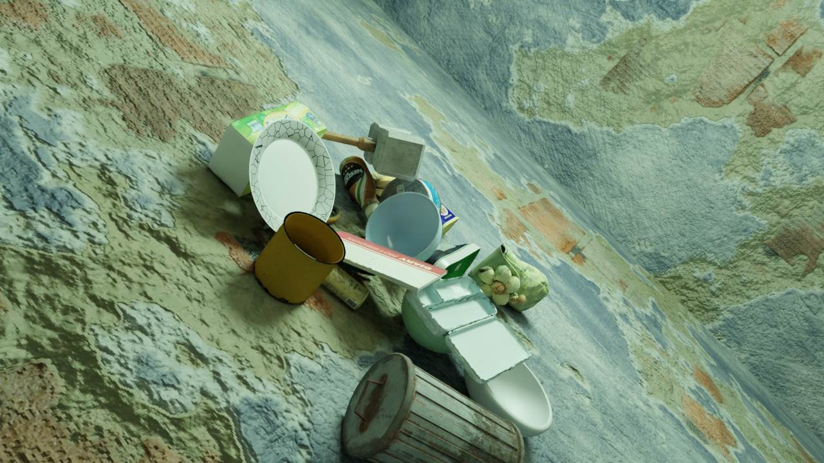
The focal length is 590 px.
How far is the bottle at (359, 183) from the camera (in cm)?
121.7
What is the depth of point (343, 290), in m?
0.91
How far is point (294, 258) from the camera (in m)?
0.81
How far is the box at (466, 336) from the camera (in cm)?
95.7
